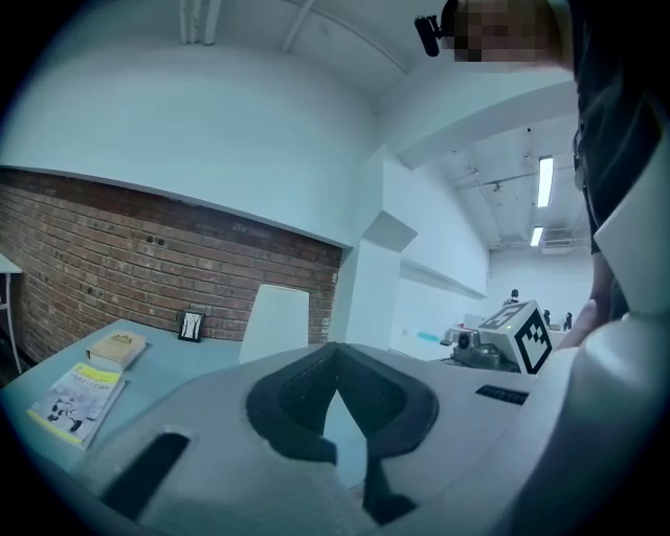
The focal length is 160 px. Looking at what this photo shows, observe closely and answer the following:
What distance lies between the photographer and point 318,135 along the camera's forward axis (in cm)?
89.4

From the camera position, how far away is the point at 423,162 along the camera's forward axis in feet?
3.21

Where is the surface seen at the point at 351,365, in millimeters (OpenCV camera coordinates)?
(10, 63, 89)

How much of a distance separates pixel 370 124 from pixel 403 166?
2.160 feet

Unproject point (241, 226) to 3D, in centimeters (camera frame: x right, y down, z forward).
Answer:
(-51.6, -21.5, 78.4)

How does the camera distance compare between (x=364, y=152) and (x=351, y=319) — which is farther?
(x=364, y=152)

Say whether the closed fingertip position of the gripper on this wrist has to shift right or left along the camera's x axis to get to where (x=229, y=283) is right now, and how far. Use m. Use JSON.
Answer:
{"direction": "left", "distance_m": 0.569}

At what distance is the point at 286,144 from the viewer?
30.74 inches

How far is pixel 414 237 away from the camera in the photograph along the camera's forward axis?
3.473 feet

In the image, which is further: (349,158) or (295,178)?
(349,158)

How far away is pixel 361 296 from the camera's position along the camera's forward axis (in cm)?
96.2

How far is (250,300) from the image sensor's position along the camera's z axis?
80.4 cm

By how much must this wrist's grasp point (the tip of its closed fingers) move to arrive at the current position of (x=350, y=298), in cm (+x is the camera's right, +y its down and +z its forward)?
(8.3, 14.9, 83.7)

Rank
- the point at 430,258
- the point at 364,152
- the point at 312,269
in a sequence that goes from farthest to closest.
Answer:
the point at 430,258, the point at 364,152, the point at 312,269

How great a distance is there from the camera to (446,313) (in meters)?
2.01

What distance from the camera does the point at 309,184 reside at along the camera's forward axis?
2.818ft

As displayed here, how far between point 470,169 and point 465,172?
0.10 metres

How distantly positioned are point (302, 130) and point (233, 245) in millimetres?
841

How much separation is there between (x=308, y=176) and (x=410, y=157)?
77.7cm

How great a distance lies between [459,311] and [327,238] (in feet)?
9.26

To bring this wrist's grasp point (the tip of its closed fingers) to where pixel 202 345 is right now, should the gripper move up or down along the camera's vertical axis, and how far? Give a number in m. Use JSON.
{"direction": "down", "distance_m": 0.335}

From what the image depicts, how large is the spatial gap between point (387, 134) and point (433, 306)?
1948 millimetres

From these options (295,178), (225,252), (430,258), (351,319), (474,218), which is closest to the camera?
(225,252)

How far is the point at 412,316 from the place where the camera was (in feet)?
5.02

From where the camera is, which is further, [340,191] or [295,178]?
[340,191]

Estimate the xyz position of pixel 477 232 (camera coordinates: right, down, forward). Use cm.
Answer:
(329.9, -75.9, 288.7)

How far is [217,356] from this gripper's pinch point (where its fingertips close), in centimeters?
77.8
